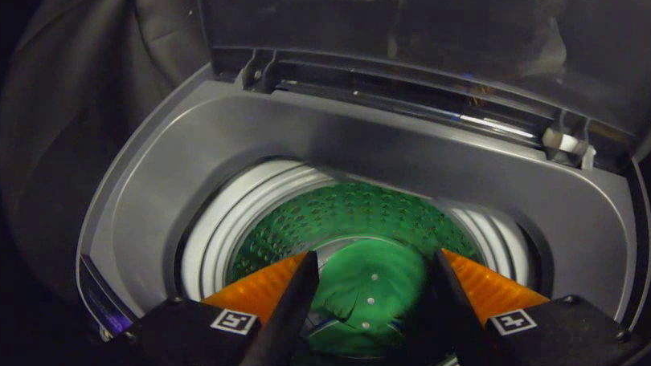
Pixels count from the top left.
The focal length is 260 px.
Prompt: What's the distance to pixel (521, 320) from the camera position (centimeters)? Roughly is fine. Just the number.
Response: 6

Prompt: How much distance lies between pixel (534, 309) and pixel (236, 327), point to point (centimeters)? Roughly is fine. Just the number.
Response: 11

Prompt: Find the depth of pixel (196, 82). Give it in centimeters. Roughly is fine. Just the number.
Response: 21

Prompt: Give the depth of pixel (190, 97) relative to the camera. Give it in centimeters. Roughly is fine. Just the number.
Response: 20

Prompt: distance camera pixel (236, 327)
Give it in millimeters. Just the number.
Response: 76

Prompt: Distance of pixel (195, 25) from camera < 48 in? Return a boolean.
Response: True

